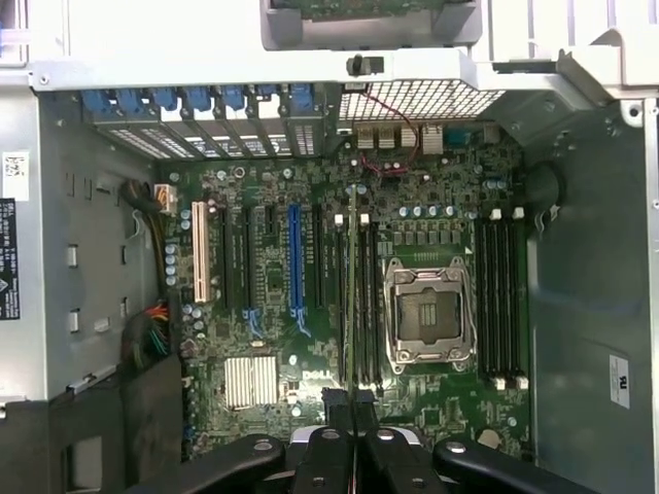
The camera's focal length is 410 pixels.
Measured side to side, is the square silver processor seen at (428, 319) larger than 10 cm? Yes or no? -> no
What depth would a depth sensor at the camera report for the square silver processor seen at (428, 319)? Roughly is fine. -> approx. 36 cm
